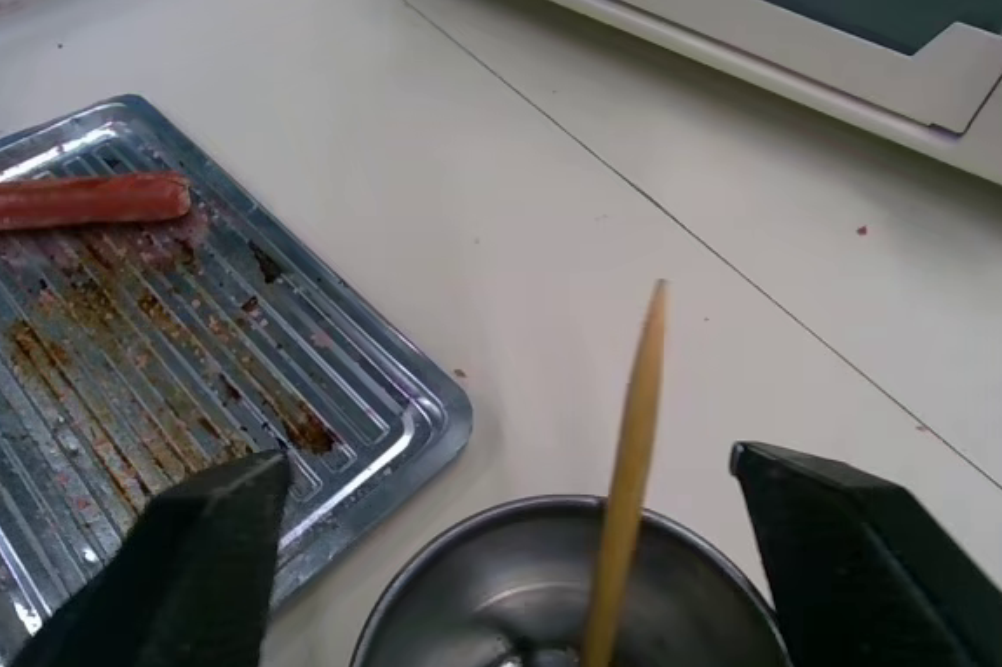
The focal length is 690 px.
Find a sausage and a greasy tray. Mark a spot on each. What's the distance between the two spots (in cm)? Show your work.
Sausage: pixel (138, 197), depth ≈ 25.0 cm
Greasy tray: pixel (119, 359), depth ≈ 23.3 cm
Offset across the image ≈ 6.0 cm
Depth offset = 25.0 - 23.3 = 1.7 cm
Straight-line distance = sqrt(offset across the image^2 + depth offset^2) = sqrt(6.0^2 + 1.7^2) = 6.2 cm
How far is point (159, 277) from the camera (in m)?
0.25
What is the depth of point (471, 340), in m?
0.24
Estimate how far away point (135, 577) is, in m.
0.07
